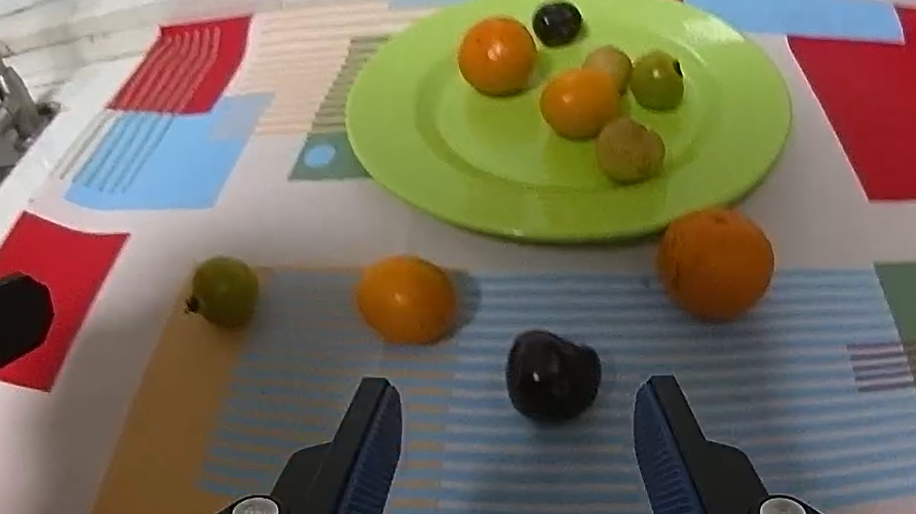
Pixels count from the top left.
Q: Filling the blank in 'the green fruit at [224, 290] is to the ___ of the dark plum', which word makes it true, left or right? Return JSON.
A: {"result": "left"}
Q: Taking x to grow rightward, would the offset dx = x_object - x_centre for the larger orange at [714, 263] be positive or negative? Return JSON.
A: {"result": "positive"}
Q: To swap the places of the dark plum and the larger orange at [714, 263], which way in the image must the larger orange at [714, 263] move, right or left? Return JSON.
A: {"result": "left"}
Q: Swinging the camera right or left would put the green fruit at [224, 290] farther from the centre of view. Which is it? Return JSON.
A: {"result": "right"}
